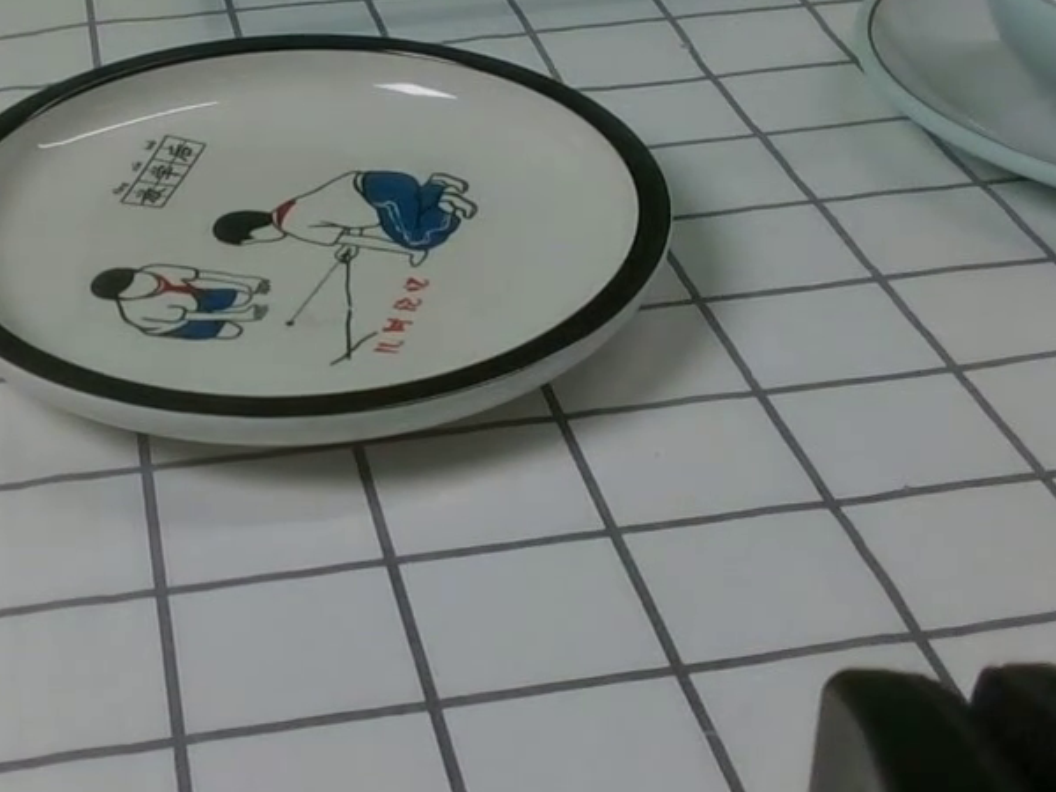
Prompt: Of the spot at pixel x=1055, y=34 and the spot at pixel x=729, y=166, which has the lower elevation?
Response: The spot at pixel x=729, y=166.

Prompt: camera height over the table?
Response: About 227 mm.

